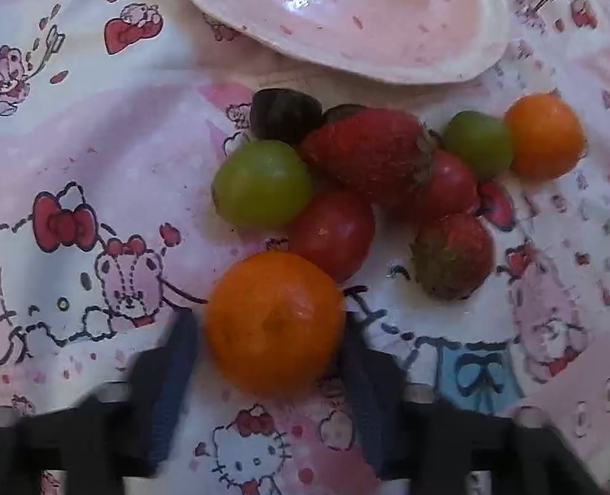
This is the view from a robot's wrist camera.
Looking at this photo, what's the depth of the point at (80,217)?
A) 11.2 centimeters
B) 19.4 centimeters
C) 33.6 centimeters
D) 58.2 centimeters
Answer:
A) 11.2 centimeters
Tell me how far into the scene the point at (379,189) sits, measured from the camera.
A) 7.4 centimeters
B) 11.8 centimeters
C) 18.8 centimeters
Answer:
B) 11.8 centimeters
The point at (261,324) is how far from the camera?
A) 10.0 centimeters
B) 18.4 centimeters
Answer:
A) 10.0 centimeters
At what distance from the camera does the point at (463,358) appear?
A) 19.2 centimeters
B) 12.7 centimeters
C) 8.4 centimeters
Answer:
B) 12.7 centimeters
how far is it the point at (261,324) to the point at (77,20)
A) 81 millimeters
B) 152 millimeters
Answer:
B) 152 millimeters
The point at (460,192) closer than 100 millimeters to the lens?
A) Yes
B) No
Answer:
B) No
